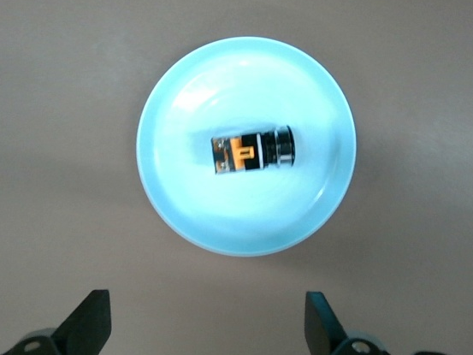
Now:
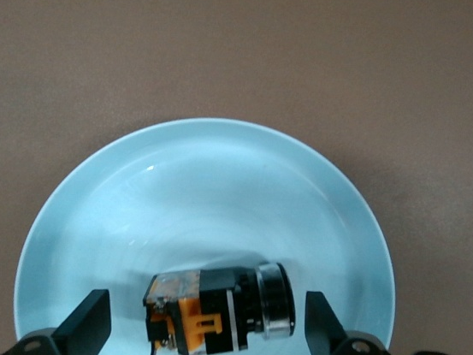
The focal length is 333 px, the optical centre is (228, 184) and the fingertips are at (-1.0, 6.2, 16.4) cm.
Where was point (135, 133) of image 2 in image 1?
[200, 48]
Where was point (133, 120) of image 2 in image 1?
[197, 40]
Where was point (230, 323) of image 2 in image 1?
[258, 153]
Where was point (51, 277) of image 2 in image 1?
[156, 133]
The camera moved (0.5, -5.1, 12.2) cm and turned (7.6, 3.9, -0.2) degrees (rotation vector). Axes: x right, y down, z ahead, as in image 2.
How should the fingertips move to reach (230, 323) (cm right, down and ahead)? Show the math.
In image 1: (258, 153)
Lens distortion: small
Corrected for the turn = (258, 153) rotated by (-7.6, -3.9, 0.2) degrees = (235, 197)
Parallax in y = 197 - 323 = -126 px
Pixels from centre = 197 - 184 = 13 px
Depth = (focal length · move down - pixels from centre · move ahead) / parallax = (333 · (-5.1) - 13 · 12.2) / (-126) = (-1698.3 - 158.6) / (-126) = -1856.9 / (-126) = 14.7 cm
Right of the camera = (x - centre x) · depth / focal length = (230 - 228) · 14.7 / 333 = 0.1 cm
Down from the camera = (y - centre y) · depth / focal length = (323 - 184) · 14.7 / 333 = 6.1 cm
Offset = (right, down, depth) - fingertips = (0.1, 6.1, 14.7) - (-1.0, 6.2, 16.4) = (1.1, -0.1, -1.7) cm
Would the fingertips close on that exact spot? yes
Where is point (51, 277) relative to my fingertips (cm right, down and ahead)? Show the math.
In image 1: (156, 133)
Lens distortion: small
Corrected for the turn = (156, 133) rotated by (-7.6, -3.9, 0.2) degrees = (133, 177)
Parallax in y = 177 - 277 = -100 px
Pixels from centre = 177 - 184 = -7 px
Depth = (focal length · move down - pixels from centre · move ahead) / parallax = (333 · (-5.1) - (-7) · 12.2) / (-100) = (-1698.3 - (-85.4)) / (-100) = -1612.9 / (-100) = 16.1 cm
Right of the camera = (x - centre x) · depth / focal length = (51 - 228) · 16.1 / 333 = -8.6 cm
Down from the camera = (y - centre y) · depth / focal length = (277 - 184) · 16.1 / 333 = 4.5 cm
Offset = (right, down, depth) - fingertips = (-8.6, 4.5, 16.1) - (-1.0, 6.2, 16.4) = (-7.6, -1.7, -0.3) cm
Would the fingertips close on that exact spot? no
